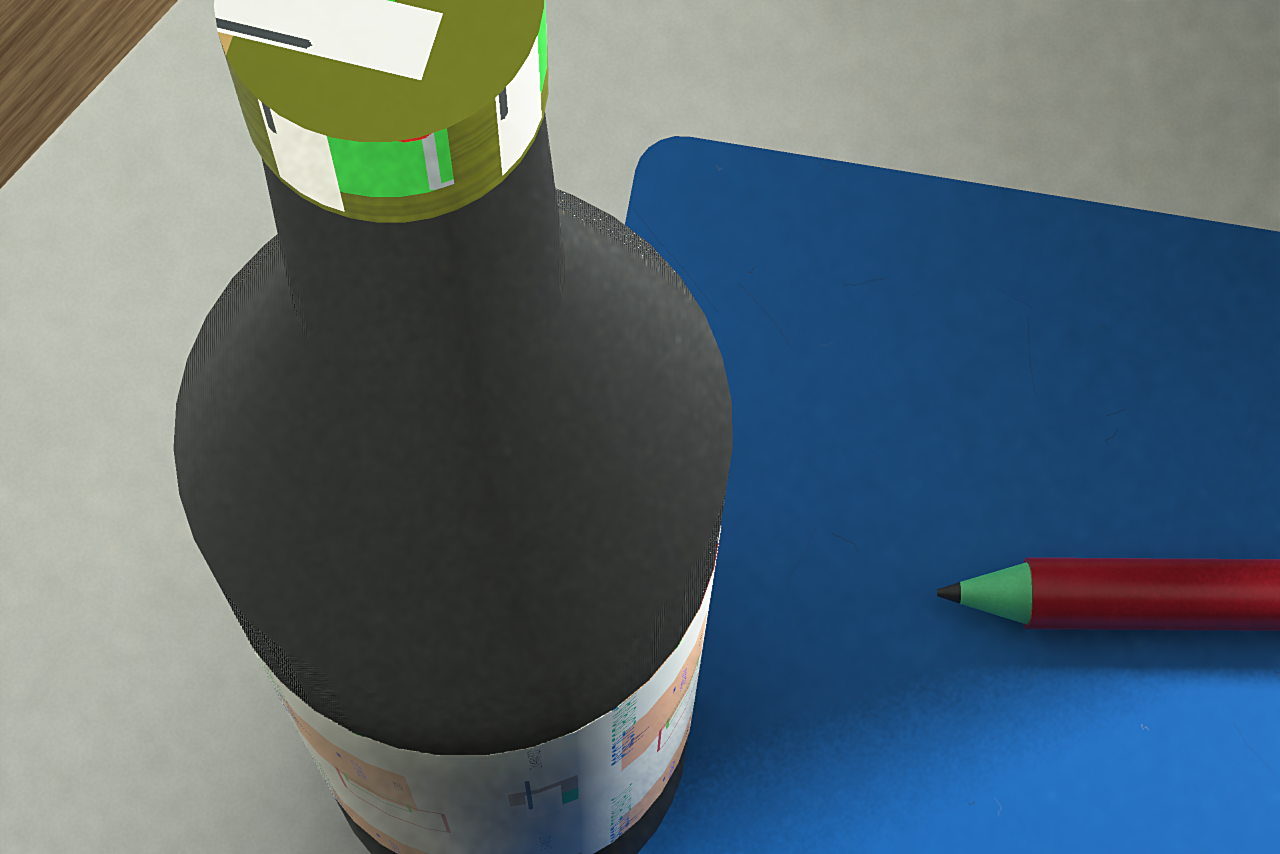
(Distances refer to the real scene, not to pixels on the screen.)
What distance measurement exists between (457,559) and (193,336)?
25.2 cm

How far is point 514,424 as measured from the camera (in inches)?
10.98

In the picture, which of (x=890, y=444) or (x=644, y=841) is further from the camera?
(x=890, y=444)

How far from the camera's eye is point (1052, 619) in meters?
0.499

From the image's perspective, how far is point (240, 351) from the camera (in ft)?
0.970

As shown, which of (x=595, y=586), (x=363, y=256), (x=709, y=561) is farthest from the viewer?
(x=709, y=561)

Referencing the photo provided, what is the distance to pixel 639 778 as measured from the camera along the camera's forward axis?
41.6cm

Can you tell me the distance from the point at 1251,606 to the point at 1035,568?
0.149ft

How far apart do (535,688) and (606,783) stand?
0.279 feet

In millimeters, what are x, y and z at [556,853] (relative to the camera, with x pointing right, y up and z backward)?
(-15, -77, -435)

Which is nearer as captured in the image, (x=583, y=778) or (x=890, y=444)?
(x=583, y=778)

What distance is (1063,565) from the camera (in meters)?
0.500

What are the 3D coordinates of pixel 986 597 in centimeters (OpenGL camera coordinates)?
(7.2, -3.6, -50.1)

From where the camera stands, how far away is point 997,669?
0.507 meters

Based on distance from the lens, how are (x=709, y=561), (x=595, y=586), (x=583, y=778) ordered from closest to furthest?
(x=595, y=586), (x=709, y=561), (x=583, y=778)

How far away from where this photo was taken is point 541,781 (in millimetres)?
372

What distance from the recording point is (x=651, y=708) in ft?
1.219

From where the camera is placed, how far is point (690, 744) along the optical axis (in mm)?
500

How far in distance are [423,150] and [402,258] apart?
24 millimetres

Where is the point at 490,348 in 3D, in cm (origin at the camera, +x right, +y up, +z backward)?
(-1.6, 0.9, -26.3)

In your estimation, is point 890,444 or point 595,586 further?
point 890,444

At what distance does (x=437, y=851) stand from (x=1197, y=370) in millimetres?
209

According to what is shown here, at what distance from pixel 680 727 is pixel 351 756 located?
75 millimetres
